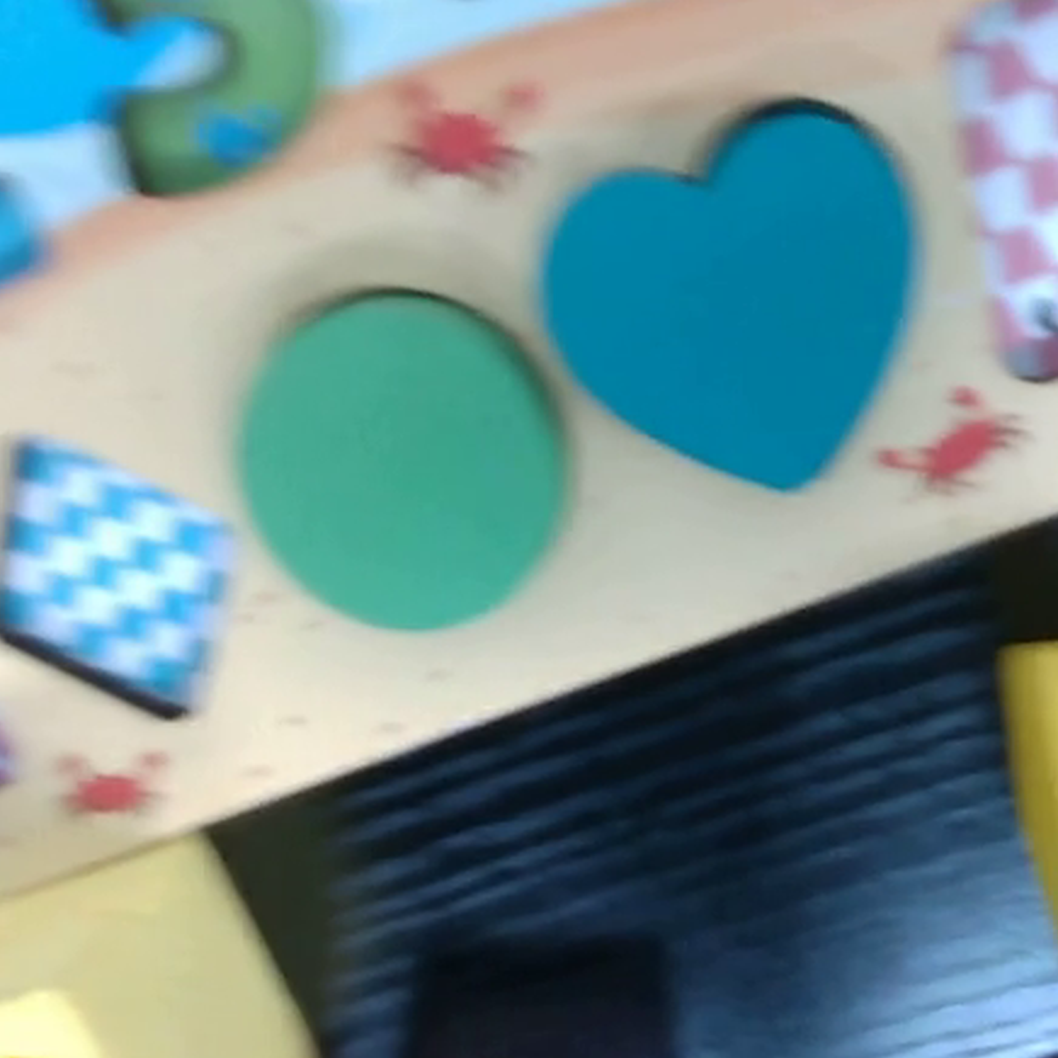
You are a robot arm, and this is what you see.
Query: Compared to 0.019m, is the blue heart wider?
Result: yes
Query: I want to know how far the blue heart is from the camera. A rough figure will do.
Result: 0.14m
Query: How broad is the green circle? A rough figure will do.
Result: 0.03m
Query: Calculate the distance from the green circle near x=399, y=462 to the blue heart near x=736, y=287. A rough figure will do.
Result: 0.04m
